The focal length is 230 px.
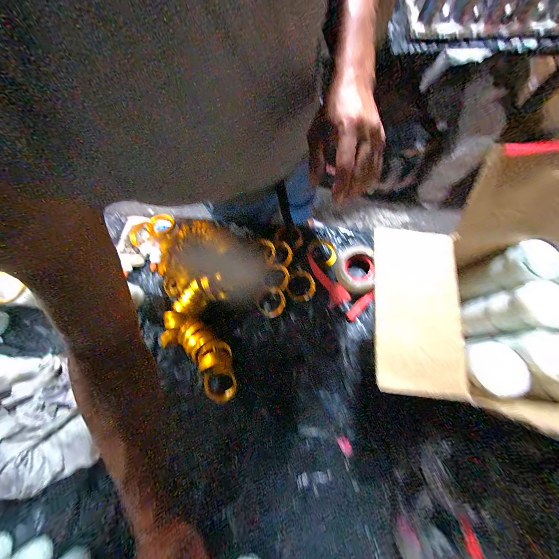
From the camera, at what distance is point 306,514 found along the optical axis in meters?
0.460

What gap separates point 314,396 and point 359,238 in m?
0.402

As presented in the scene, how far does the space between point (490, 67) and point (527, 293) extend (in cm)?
94.4

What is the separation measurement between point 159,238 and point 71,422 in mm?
453

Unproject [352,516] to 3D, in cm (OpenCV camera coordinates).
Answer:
(14.1, 46.1, 45.6)

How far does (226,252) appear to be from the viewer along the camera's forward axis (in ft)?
1.908

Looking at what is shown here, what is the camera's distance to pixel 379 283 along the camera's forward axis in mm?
367

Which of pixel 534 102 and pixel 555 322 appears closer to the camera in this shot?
pixel 555 322

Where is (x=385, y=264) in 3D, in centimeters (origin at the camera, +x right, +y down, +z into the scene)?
(17.0, -2.4, 37.5)

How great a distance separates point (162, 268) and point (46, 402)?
0.364 meters

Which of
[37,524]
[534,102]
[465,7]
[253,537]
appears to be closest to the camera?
[253,537]

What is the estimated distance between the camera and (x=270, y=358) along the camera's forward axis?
1.771 feet

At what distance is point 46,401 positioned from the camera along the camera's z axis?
1.633 feet

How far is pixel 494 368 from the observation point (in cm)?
34.4

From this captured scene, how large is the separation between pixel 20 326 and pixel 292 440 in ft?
2.391

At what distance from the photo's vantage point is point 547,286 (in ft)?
1.138

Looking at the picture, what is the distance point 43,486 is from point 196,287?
49.5 centimetres

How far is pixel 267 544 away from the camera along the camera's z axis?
0.435 m

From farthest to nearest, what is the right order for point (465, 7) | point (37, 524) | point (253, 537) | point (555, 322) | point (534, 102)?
point (534, 102)
point (465, 7)
point (37, 524)
point (253, 537)
point (555, 322)

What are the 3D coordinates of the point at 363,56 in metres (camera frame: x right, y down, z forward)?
(0.102, -0.271, 0.284)

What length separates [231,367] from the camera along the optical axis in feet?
1.698

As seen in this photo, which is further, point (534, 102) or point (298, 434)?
point (534, 102)

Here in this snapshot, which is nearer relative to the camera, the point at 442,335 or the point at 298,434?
the point at 442,335
